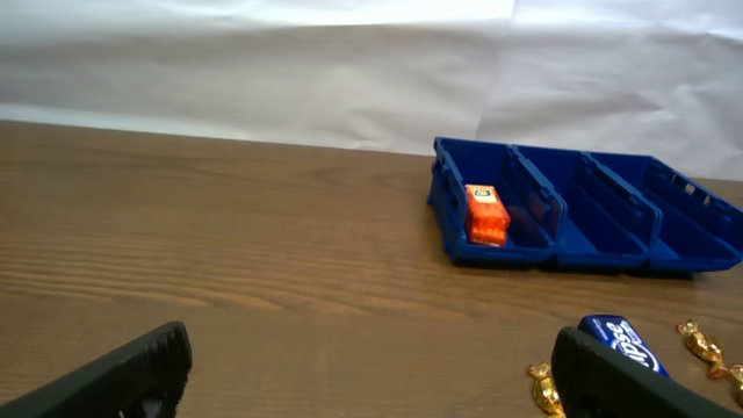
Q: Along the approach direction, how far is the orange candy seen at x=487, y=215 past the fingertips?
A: Roughly 11.6 in.
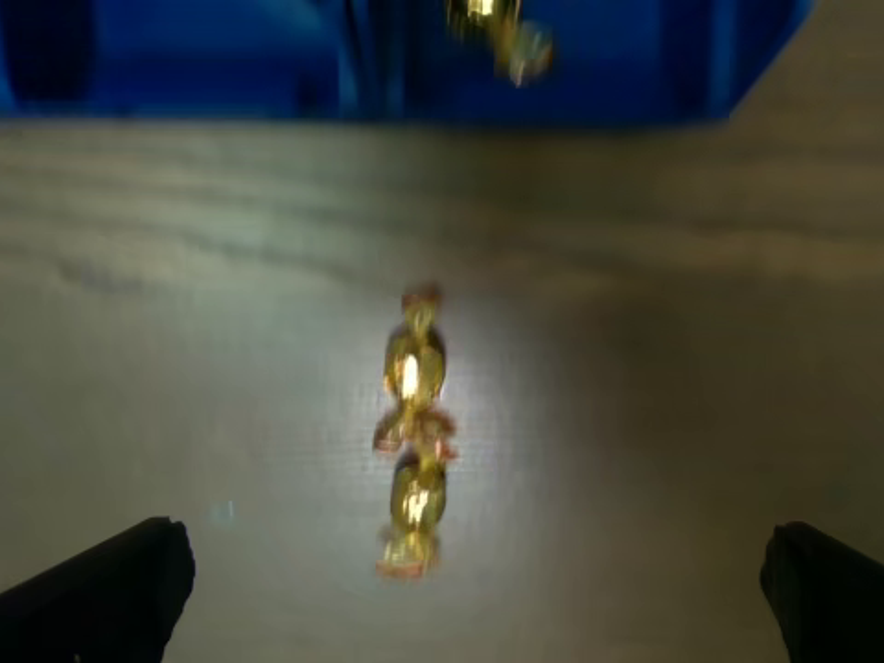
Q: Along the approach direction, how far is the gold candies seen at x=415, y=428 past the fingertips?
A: Roughly 4.3 in.
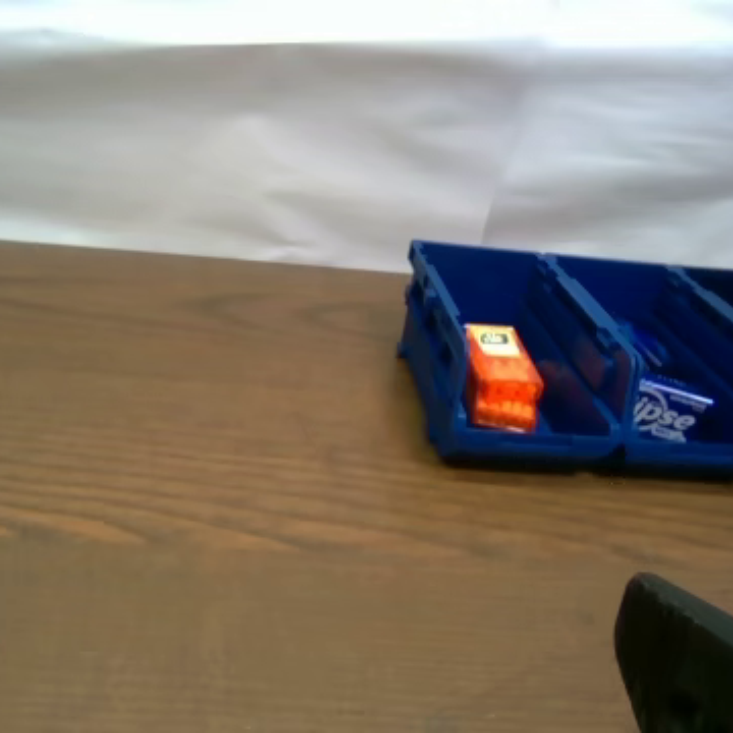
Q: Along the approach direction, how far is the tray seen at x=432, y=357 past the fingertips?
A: Roughly 12.3 in.
